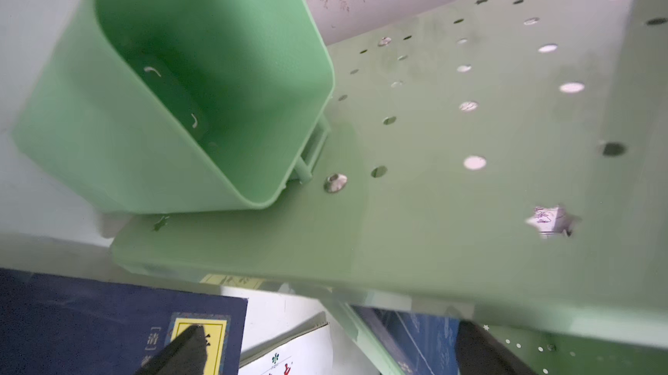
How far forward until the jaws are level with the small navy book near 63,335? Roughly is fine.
6 millimetres
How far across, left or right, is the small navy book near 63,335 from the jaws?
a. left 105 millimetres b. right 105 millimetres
a
